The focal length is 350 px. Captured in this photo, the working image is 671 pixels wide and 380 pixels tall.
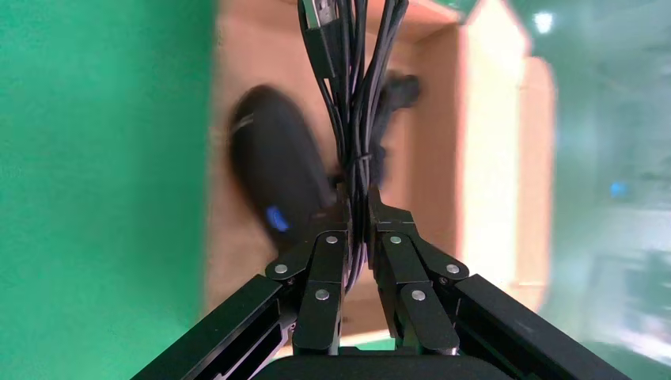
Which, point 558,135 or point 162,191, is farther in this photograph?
point 558,135

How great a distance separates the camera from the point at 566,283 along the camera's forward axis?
0.448 m

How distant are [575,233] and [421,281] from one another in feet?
1.538

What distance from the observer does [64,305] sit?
18.4 centimetres

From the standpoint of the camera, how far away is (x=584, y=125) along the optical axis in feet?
1.500

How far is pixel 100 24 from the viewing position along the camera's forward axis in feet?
0.623

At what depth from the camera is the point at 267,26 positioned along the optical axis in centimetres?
23.5

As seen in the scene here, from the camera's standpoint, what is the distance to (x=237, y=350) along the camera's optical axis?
0.268 feet

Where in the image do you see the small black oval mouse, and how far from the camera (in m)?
(280,186), 0.226 m

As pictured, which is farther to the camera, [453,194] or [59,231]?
[453,194]

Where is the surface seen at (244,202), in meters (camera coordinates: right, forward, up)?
(-0.062, 0.231, -0.006)

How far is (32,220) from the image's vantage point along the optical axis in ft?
0.580

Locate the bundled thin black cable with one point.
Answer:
(356, 94)

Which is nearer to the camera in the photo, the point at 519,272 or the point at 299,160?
the point at 299,160

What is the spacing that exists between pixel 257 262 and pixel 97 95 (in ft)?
0.446

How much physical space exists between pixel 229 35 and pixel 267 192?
0.106 meters

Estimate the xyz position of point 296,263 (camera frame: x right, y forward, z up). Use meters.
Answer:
(-0.013, 0.105, -0.021)

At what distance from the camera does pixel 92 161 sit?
18.9 cm

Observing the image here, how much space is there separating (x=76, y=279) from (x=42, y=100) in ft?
0.315
